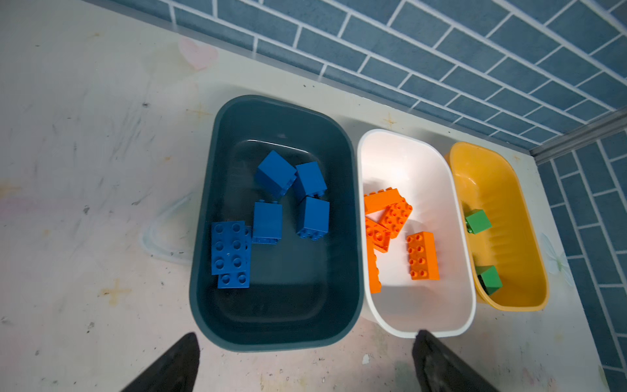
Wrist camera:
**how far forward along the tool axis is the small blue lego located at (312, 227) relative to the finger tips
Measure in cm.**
16.7 cm

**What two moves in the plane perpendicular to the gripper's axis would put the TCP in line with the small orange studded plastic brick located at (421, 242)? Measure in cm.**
17.3 cm right and 9.3 cm down

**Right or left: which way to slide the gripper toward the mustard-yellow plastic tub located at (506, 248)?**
right

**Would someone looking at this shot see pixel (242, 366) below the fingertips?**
yes

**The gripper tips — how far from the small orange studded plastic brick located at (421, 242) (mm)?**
284 mm

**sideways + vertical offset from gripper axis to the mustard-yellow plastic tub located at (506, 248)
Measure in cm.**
34.2 cm right and 12.7 cm down

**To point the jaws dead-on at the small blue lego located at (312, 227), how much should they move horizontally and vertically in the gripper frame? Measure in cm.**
1.1 cm right and 4.6 cm down

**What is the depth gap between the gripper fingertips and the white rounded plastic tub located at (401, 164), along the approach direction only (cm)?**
28.9 cm

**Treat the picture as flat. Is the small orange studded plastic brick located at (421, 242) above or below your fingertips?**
above

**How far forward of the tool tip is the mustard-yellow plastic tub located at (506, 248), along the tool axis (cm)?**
24.0 cm

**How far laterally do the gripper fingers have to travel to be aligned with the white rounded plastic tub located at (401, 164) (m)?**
0.161 m right

